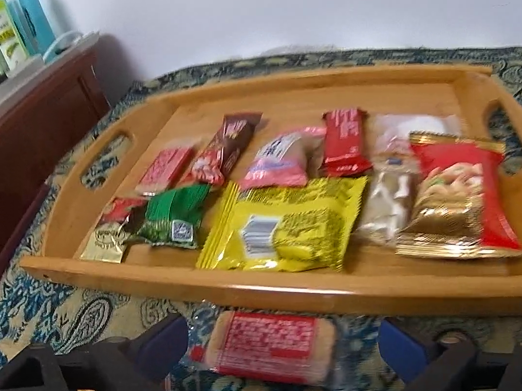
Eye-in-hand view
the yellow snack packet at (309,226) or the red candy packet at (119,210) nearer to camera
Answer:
The yellow snack packet.
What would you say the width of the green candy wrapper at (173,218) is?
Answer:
0.037 m.
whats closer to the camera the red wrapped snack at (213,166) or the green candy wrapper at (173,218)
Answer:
The green candy wrapper.
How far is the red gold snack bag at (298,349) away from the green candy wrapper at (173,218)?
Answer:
0.110 m.
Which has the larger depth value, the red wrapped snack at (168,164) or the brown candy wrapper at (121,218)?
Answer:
The red wrapped snack.
